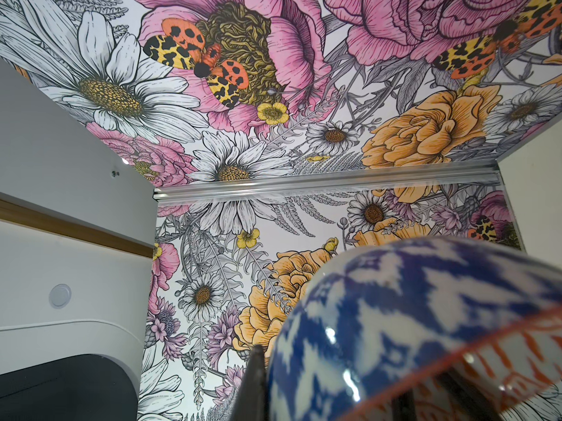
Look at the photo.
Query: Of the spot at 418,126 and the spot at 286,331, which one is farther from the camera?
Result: the spot at 418,126
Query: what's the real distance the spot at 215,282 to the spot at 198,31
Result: about 52.0 cm
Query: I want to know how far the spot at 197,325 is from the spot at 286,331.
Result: about 62.3 cm
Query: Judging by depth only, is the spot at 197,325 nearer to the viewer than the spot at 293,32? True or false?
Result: false
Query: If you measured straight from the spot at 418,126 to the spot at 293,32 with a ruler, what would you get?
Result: about 33.6 cm
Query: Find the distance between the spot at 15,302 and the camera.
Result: about 118.7 cm
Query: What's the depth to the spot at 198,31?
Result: about 32.5 cm
